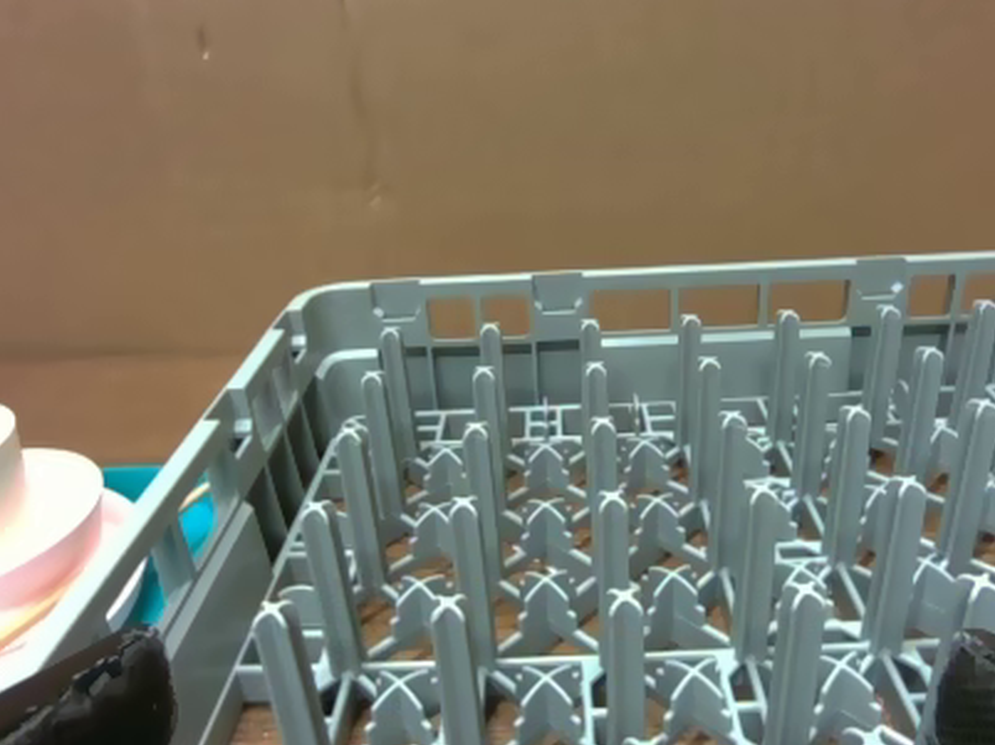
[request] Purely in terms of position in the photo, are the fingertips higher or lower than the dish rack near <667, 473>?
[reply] lower
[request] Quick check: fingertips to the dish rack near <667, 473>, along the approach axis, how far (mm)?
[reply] about 296 millimetres
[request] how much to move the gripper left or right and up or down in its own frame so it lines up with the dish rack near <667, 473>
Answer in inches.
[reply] 2.3 inches to the right, 6.1 inches down
